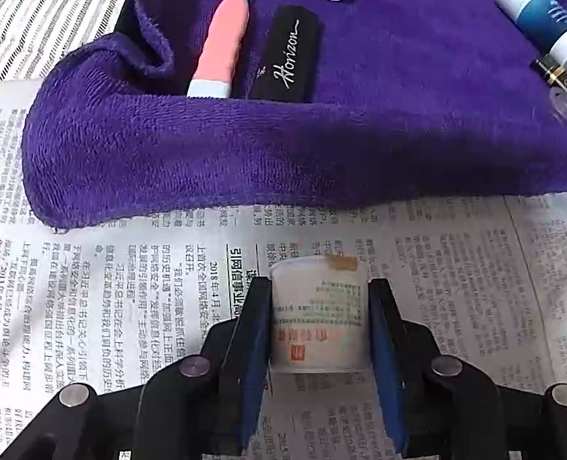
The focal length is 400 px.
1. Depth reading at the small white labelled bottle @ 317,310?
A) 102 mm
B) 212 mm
A)
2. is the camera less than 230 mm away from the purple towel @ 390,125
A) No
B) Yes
B)
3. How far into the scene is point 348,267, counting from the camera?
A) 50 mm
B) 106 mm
B)
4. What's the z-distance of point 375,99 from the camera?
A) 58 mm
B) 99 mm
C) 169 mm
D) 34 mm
C)
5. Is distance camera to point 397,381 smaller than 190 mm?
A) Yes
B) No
A)
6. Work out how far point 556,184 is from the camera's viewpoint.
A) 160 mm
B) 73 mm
A)
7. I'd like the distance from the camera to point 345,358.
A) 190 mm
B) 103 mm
B)
